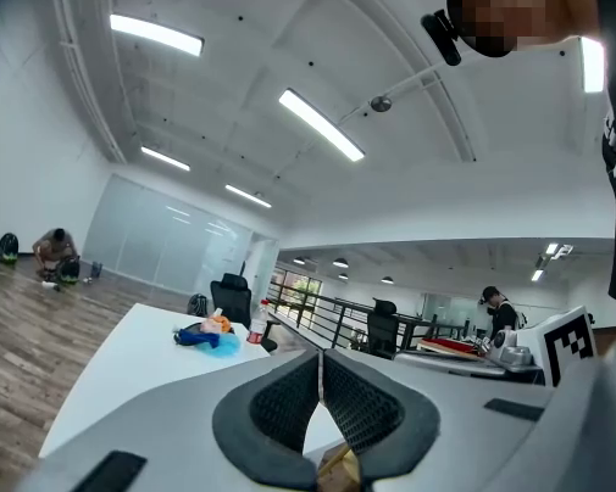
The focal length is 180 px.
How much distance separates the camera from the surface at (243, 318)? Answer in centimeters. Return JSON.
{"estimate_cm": 193}

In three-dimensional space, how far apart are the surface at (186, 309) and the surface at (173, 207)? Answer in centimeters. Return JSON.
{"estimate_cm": 285}

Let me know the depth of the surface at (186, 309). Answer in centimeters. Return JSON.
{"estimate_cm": 341}

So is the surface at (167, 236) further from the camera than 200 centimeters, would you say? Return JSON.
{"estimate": true}

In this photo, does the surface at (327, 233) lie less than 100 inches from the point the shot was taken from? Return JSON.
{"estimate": false}

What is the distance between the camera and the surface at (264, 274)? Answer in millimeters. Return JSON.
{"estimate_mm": 5744}

